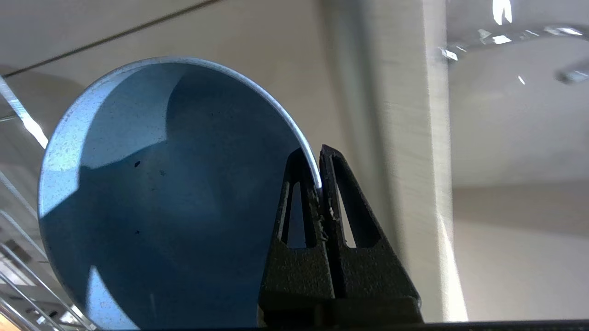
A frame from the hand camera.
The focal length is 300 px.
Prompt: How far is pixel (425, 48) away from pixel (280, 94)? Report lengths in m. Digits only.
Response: 0.111

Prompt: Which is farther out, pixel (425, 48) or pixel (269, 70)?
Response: pixel (269, 70)

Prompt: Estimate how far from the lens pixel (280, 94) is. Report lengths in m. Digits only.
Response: 0.244

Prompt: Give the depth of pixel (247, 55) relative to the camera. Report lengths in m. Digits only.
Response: 0.231

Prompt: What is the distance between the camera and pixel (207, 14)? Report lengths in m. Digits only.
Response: 0.220

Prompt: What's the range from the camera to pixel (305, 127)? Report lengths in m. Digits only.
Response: 0.256

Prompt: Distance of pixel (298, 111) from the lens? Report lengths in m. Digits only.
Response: 0.250

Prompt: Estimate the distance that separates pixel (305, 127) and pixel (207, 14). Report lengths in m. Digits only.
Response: 0.114

